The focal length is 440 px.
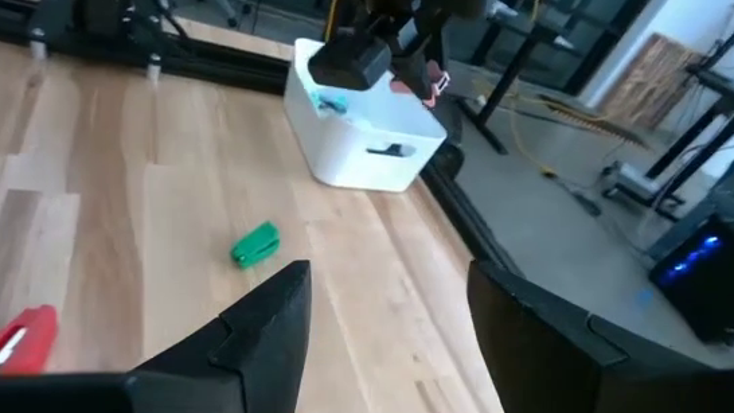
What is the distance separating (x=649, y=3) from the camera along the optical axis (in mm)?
4294

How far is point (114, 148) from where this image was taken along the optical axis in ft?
1.223

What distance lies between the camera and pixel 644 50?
4.459 metres

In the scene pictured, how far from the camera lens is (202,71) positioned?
1.688ft

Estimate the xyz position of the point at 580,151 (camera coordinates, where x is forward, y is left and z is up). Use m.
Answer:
(3.763, -1.823, 0.473)

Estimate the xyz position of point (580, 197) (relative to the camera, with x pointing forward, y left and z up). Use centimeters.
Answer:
(303.3, -146.7, 6.5)

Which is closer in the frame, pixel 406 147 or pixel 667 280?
pixel 406 147

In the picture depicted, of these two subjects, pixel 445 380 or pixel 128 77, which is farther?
pixel 128 77

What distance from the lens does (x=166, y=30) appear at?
53.1 centimetres

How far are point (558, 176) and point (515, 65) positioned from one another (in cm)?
84.4

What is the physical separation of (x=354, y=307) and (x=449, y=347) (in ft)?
0.280

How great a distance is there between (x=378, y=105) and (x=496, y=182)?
2324 mm

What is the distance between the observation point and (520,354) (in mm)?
81

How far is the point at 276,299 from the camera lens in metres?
0.082

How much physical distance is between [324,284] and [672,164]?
370.6cm

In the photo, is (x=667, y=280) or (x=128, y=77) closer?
(x=128, y=77)

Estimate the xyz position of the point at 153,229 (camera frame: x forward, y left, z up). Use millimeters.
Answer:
(325, 161, -17)

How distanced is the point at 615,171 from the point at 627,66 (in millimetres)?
1926

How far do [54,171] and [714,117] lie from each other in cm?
375.2

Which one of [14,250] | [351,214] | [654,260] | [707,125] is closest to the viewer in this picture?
[14,250]

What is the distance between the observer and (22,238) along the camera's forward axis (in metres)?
0.276

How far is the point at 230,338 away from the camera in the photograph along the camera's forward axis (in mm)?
67

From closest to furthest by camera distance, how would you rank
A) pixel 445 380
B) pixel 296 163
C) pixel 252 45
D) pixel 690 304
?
pixel 445 380 → pixel 296 163 → pixel 252 45 → pixel 690 304
